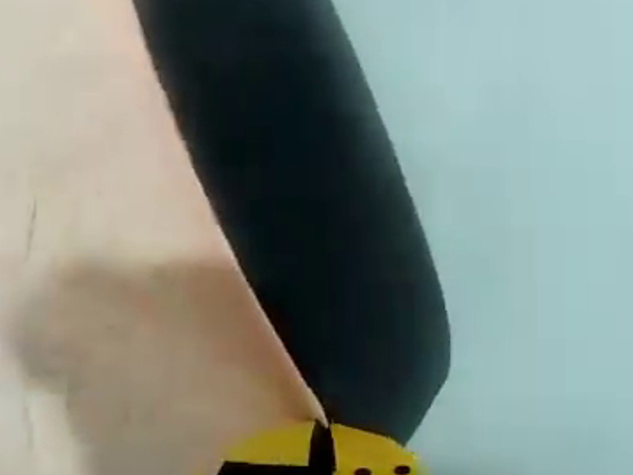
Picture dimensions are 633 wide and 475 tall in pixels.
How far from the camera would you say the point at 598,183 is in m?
0.23

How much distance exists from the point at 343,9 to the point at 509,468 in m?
0.53

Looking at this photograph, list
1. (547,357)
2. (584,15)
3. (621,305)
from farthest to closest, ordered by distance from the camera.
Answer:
1. (547,357)
2. (621,305)
3. (584,15)

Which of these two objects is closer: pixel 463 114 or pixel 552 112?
pixel 552 112

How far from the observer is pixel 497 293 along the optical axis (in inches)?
11.97

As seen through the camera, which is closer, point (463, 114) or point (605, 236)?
point (605, 236)

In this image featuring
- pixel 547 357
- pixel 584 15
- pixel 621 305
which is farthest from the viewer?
pixel 547 357

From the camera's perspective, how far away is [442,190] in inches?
12.52

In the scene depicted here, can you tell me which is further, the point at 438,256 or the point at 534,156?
the point at 438,256

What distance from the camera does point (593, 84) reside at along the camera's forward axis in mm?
212

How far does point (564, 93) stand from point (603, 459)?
355 mm

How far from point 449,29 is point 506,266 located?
8.39 inches

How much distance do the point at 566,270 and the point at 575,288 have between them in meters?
0.02

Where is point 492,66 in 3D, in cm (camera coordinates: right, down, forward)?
(14.2, -14.2, 26.1)

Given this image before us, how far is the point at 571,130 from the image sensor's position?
0.23 m

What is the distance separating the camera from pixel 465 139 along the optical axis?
0.29 metres

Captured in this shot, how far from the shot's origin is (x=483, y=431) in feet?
1.11

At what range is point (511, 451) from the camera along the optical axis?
0.32m

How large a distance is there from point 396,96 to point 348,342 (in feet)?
0.76

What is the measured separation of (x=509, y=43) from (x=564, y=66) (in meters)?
0.05

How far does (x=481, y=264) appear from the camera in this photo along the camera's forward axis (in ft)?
1.01

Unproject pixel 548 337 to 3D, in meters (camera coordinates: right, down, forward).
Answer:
(0.206, 0.087, 0.278)

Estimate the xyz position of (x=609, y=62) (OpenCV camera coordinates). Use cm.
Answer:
(22.1, -13.8, 19.8)
